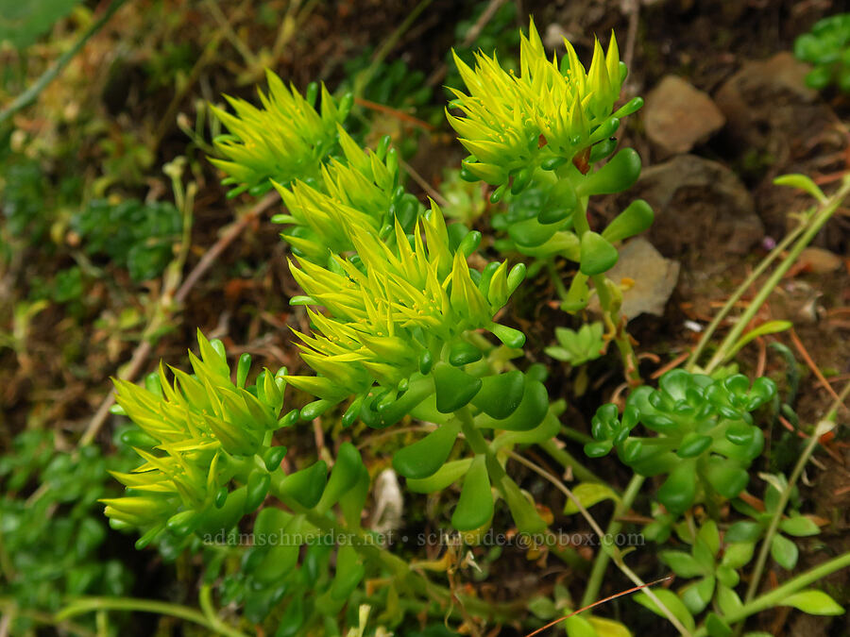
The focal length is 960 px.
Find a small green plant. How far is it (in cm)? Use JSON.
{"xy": [688, 434], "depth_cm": 16.0}
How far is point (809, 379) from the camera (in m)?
0.187
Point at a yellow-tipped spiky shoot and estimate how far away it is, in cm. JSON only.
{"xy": [534, 108], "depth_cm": 14.7}
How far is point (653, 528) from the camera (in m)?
0.174
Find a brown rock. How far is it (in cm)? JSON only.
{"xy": [698, 209], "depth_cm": 20.6}
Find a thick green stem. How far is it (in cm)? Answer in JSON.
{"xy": [608, 308], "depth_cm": 17.5}
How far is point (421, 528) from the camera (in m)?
0.199
